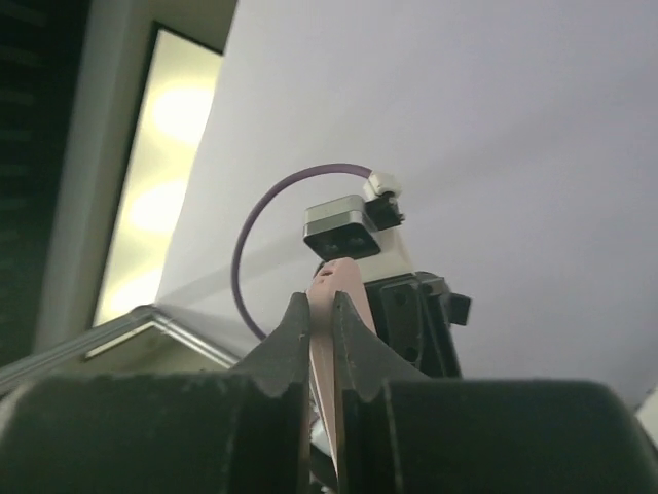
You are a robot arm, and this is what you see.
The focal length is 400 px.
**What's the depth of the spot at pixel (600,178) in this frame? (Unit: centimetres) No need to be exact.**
around 65 cm

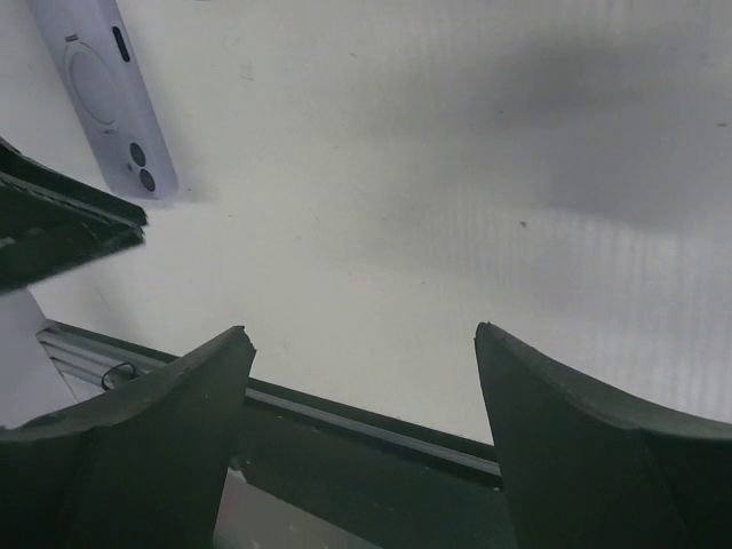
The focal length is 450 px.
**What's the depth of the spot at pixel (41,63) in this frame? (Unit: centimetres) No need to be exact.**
around 32 cm

